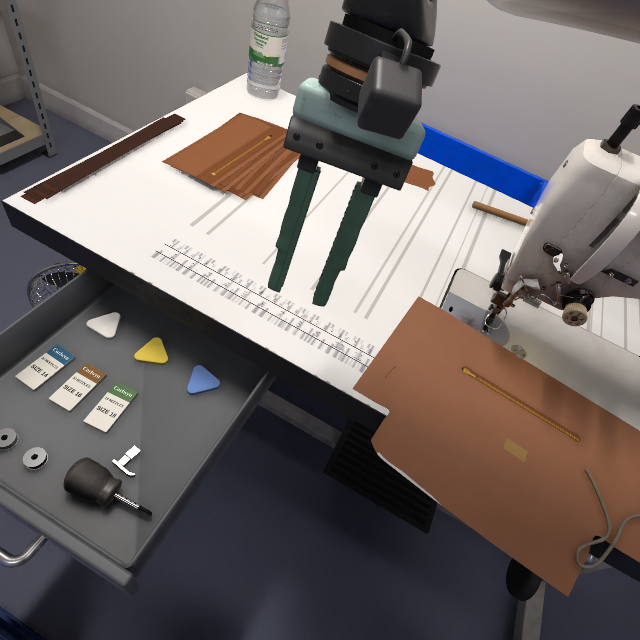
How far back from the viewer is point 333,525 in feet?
3.635

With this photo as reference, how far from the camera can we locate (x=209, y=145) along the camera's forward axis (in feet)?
2.267

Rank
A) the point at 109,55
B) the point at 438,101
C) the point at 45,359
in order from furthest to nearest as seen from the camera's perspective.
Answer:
the point at 109,55 → the point at 438,101 → the point at 45,359

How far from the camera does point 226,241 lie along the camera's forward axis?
0.577 metres

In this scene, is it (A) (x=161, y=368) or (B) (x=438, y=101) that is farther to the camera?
(B) (x=438, y=101)

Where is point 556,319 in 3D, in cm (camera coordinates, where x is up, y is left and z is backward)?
(0.1, -33.7, -62.4)

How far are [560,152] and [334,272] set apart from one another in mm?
1100

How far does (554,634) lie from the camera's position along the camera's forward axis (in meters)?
1.066

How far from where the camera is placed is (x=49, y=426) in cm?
48.6

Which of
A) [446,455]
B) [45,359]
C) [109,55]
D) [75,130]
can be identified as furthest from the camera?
[75,130]

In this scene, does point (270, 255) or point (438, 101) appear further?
point (438, 101)

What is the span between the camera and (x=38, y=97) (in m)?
1.547

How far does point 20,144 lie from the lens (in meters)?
1.576

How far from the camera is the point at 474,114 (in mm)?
1180

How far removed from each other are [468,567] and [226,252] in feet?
3.398

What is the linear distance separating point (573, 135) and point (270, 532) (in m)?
1.247

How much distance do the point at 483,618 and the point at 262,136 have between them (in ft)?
3.876

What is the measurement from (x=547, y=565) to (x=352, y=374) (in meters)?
0.270

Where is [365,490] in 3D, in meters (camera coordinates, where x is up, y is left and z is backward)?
(-0.404, -0.108, -1.038)

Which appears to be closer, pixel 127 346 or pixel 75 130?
pixel 127 346

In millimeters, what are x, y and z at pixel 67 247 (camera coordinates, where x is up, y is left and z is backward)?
(89, 309, -537)

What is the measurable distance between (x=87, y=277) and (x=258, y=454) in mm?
754

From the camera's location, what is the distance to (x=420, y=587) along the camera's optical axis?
3.493 ft
